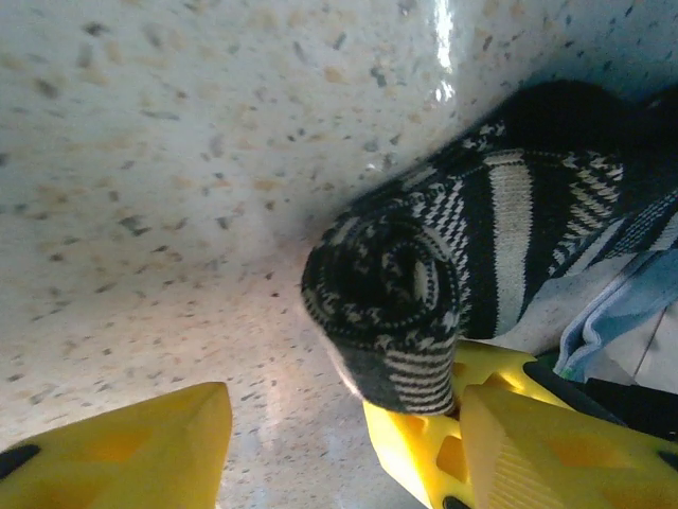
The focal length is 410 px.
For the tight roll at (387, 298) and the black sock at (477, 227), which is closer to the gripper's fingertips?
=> The tight roll
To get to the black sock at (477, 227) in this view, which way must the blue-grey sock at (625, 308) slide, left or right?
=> Left
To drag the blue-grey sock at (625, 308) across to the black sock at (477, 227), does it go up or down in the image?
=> Up
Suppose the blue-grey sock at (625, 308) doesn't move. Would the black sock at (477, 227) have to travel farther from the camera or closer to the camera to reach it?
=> Farther
